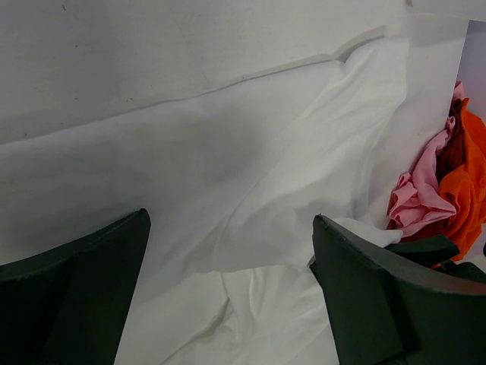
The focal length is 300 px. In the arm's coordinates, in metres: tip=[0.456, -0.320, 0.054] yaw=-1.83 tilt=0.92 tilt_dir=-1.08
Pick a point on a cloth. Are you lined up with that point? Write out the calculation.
Cloth: at (463, 186)
Where the gripper would land if lowered vertically: (193, 202)
Error right in the picture ≈ 0.389 m
Error up in the picture ≈ -0.058 m (as if seen from straight overhead; perspective puts the point's pixel above the landing spot)
Picture right, in the arm's axes = (cos(yaw), sin(yaw)) = (cos(-1.83), sin(-1.83)) = (-0.256, -0.967)
Picture up, in the arm's axes = (-sin(yaw), cos(yaw)) = (0.967, -0.256)
Move = error right × picture right + error up × picture up = 0.389 × (-0.256, -0.967) + (-0.058) × (0.967, -0.256) = (-0.156, -0.361) m
New position = tip + move = (0.456, -0.320) + (-0.156, -0.361) = (0.300, -0.681) m
Length of the move = √((-0.156)² + (-0.361)²) = 0.393 m
Lined up (within 0.02 m)? 0.393 ≥ 0.02, so no
